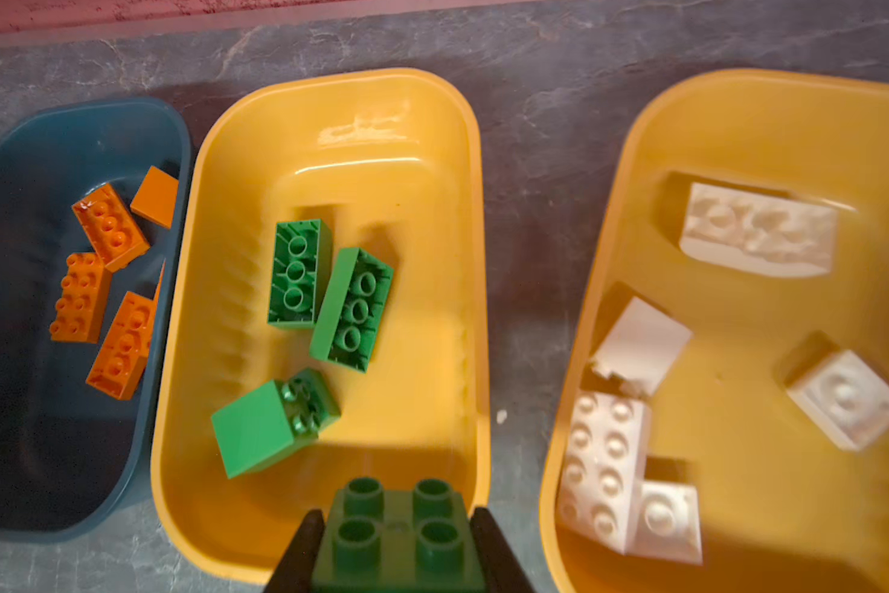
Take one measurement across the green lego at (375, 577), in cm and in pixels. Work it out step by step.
True size ≈ 2.8 cm
Endpoints: (312, 577), (482, 577)
Size in the image = 482 − 312 = 170 px
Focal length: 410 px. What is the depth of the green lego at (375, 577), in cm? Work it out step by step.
Depth = focal length × true size ÷ size in the image = 410 × 2.8 ÷ 170 = 6.8 cm
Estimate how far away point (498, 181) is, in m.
0.27
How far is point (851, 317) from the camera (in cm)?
21.1
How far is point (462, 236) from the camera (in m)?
0.26
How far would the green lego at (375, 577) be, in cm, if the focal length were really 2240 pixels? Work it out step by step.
Depth = focal length × true size ÷ size in the image = 2240 × 2.8 ÷ 170 = 36.9 cm
